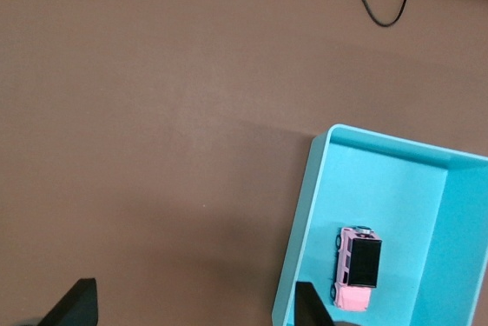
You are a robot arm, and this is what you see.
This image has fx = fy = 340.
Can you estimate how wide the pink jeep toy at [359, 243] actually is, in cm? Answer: ~5.8 cm
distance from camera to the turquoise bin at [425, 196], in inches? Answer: ~20.7 in
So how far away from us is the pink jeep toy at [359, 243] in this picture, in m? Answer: ~0.478 m
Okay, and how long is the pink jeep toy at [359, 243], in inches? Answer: ~5.0 in
